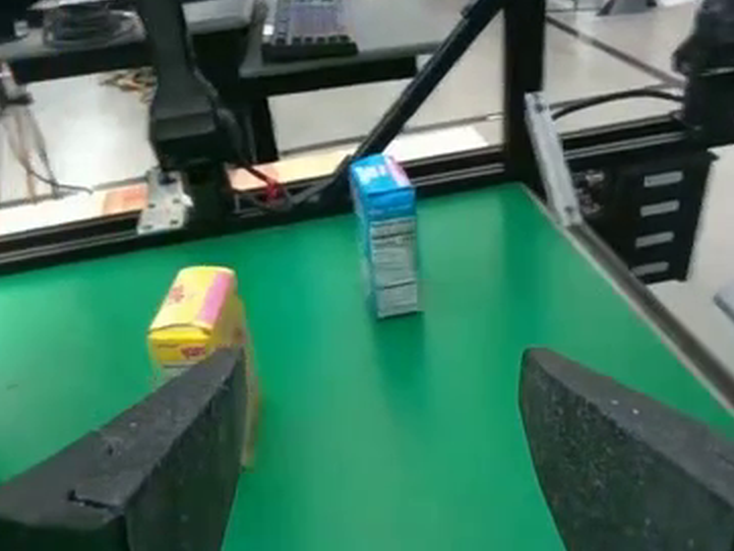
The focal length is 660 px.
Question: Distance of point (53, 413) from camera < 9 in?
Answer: no

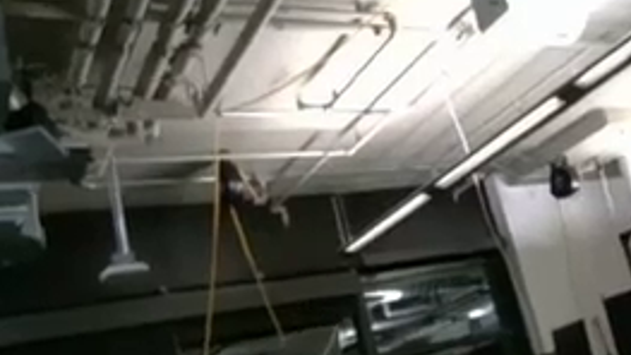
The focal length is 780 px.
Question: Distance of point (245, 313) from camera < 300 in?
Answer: yes

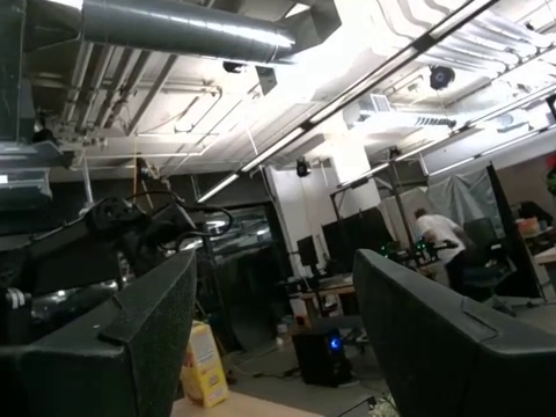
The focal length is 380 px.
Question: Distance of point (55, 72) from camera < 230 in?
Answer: yes

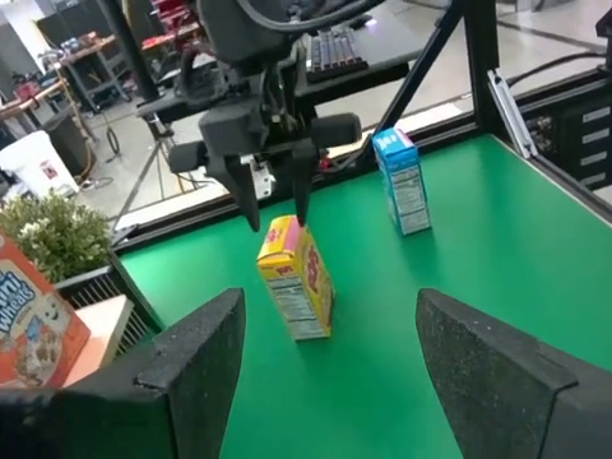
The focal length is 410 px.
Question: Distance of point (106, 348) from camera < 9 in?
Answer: no

